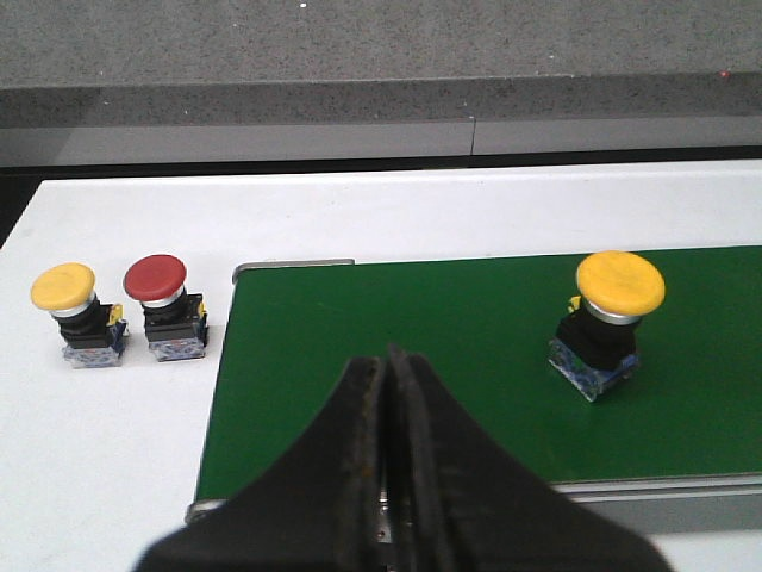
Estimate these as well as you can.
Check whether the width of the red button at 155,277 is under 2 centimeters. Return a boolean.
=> false
